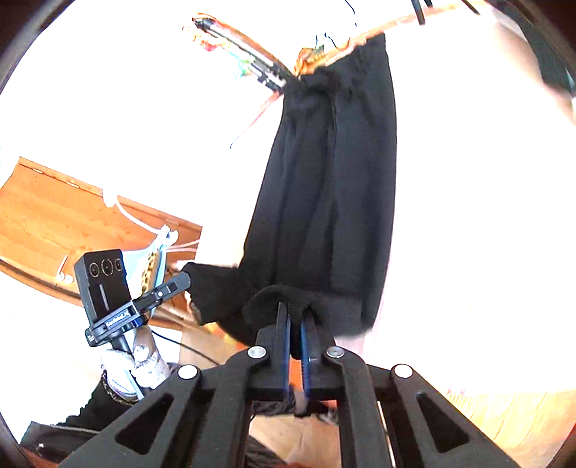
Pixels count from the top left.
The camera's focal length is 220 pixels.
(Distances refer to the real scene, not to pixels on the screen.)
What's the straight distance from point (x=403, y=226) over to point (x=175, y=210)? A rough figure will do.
1734 mm
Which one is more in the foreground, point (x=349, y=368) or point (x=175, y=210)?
point (x=349, y=368)
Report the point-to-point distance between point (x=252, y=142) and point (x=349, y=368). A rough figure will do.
535 mm
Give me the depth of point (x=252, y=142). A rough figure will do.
492 mm
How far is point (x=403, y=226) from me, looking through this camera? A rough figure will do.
169 mm
